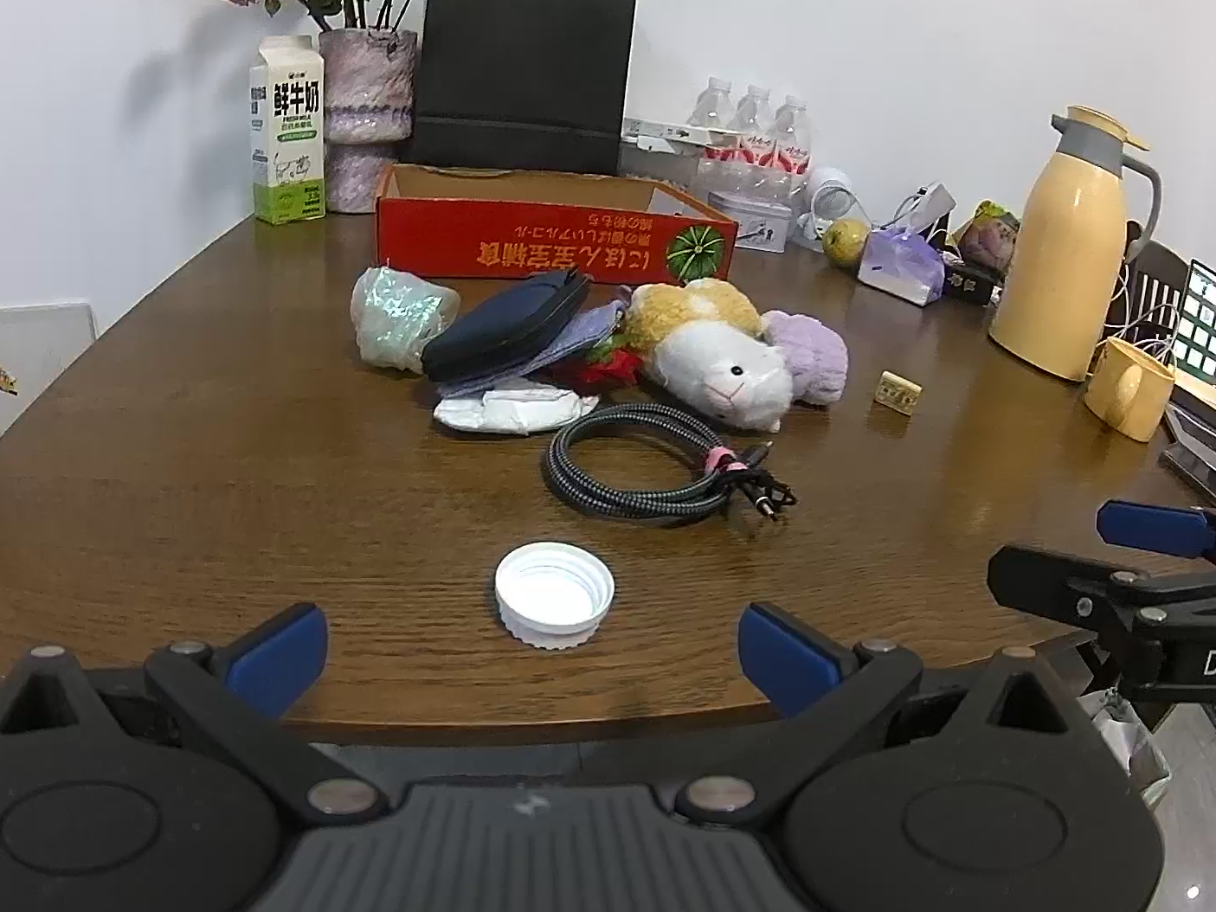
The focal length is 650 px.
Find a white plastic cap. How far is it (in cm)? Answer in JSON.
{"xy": [553, 592], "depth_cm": 22.3}
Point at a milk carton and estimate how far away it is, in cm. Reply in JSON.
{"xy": [288, 73], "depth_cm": 62.2}
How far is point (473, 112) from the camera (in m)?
0.719
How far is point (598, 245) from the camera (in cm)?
55.6
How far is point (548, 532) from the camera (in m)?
0.274
